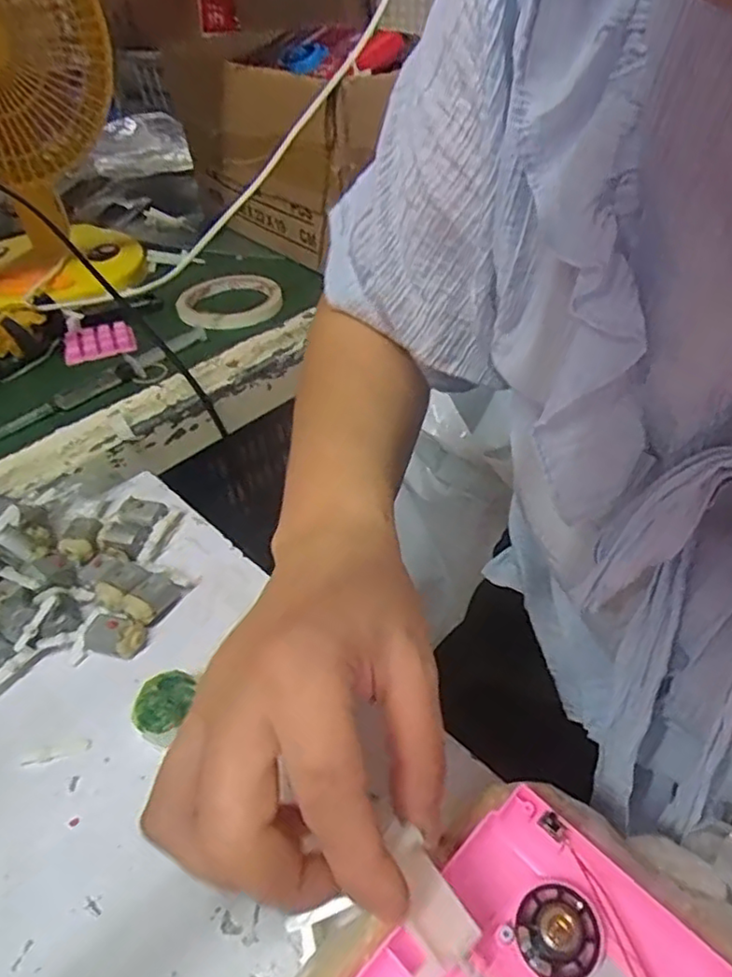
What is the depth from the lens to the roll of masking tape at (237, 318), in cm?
61.9
